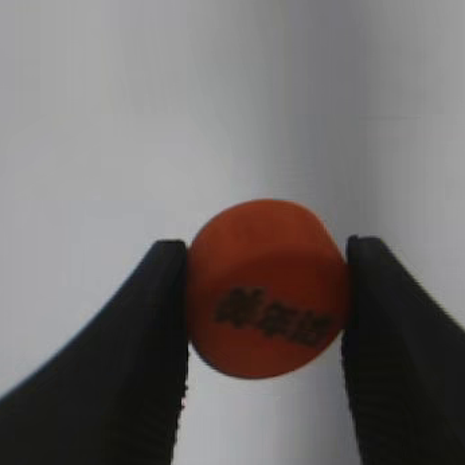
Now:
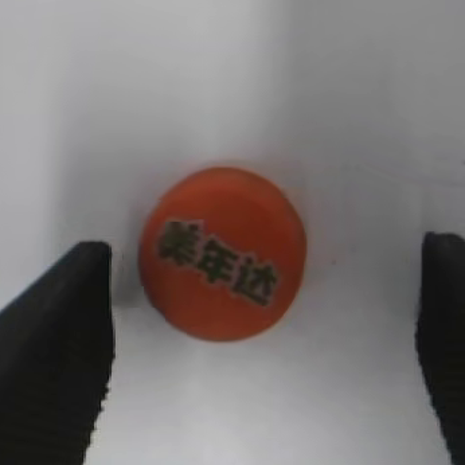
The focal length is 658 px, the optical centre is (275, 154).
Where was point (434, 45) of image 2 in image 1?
[241, 175]
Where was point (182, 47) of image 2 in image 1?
[140, 183]
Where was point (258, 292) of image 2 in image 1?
moved
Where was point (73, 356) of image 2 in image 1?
on the gripper
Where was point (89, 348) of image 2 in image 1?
on the gripper
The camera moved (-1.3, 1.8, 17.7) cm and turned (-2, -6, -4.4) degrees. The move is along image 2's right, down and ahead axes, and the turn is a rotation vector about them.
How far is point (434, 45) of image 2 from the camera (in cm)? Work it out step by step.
Same point in image 1: (241, 175)
Lens distortion: small
With the camera's turn undone = (241, 175) rotated by (2, 6, 4.4) degrees = (309, 152)
Shift in x = 309 − 434 = -125 px
Pixels from centre = 309 − 275 = 34 px
Depth = (focal length × move right − pixels from centre × move ahead) ÷ shift = (658 × (-1.3) − 34 × 17.7) ÷ (-125) = (-855.4 − 601.8) ÷ (-125) = -1457.2 ÷ (-125) = 11.7 cm
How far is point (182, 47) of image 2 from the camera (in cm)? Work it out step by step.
Same point in image 1: (140, 183)
Lens distortion: small
With the camera's turn undone = (140, 183) rotated by (2, 6, 4.4) degrees = (210, 152)
Shift in y = 152 − 47 = 105 px
Pixels from centre = 152 − 154 = -2 px
Depth = (focal length × move down − pixels from centre × move ahead) ÷ shift = (658 × 1.8 − (-2) × 17.7) ÷ 105 = (1184.4 − (-35.4)) ÷ 105 = 1219.8 ÷ 105 = 11.6 cm
